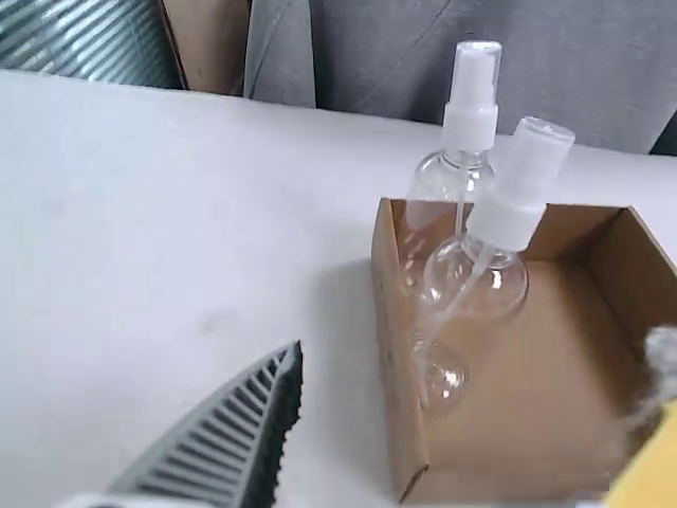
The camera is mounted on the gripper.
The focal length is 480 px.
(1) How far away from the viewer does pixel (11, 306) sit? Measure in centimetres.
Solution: ~25.7 cm
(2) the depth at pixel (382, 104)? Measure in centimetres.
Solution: ~44.9 cm
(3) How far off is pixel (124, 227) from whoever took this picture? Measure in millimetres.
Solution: ~301 mm
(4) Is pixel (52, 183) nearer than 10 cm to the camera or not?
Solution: nope
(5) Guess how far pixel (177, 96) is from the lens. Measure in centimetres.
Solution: ~39.9 cm
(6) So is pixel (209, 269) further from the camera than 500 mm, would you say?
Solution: nope
